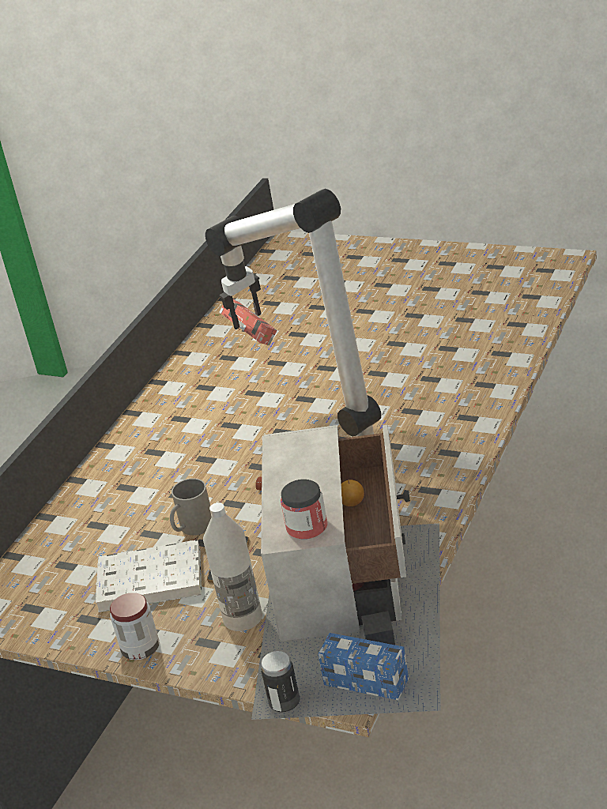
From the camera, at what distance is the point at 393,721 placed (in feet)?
12.45

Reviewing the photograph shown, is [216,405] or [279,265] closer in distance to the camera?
[216,405]

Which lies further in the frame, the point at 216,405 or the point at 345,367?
the point at 216,405

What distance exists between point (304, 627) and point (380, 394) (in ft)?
3.00

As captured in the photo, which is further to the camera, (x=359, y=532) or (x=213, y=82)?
(x=213, y=82)

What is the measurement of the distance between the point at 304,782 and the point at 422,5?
271.1 centimetres

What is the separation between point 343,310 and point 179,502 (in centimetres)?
60.3

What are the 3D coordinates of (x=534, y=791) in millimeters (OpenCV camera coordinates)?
(582, 973, 3534)

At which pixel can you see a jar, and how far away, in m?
(280, 681), 2.779 m

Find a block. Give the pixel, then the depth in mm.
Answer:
[378,627], 2911 mm

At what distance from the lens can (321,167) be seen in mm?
5199

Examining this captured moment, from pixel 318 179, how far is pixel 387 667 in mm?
2806

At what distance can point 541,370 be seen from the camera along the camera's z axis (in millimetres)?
3727

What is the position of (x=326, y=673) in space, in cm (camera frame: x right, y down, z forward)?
(4.7, 54.7, 285.4)

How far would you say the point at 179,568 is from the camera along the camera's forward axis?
3.21m

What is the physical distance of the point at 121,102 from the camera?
196.32 inches

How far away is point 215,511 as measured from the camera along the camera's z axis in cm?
290.2

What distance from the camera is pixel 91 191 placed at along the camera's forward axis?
16.938 ft

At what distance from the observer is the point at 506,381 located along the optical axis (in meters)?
3.69
